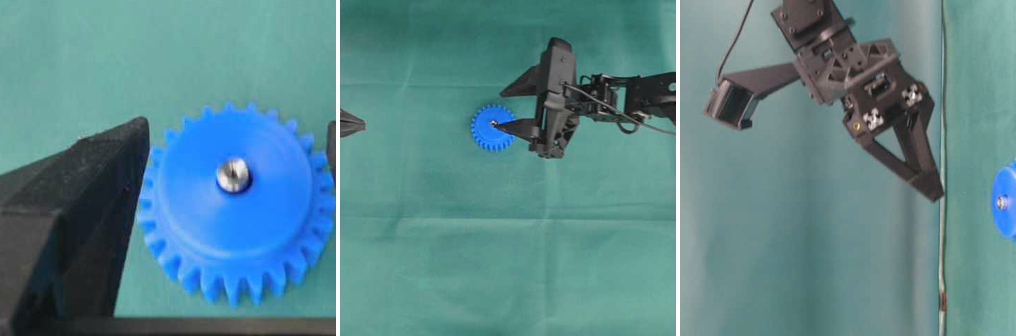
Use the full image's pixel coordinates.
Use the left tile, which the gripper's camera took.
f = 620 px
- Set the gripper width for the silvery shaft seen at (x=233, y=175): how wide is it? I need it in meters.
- 0.012 meters
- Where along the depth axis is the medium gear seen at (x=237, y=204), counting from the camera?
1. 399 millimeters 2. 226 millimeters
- 2
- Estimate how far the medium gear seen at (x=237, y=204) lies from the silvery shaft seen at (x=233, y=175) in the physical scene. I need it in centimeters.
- 1.1 centimeters
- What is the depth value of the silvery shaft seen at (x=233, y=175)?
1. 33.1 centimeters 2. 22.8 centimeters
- 2
